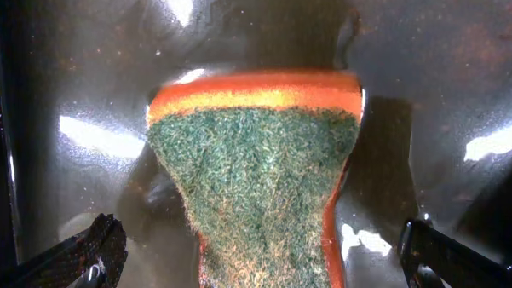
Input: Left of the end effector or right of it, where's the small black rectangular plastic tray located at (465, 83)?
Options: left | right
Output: right
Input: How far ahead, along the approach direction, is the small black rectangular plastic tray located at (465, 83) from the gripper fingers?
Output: 0.8 centimetres
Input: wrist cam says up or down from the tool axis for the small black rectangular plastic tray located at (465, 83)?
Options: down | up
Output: up
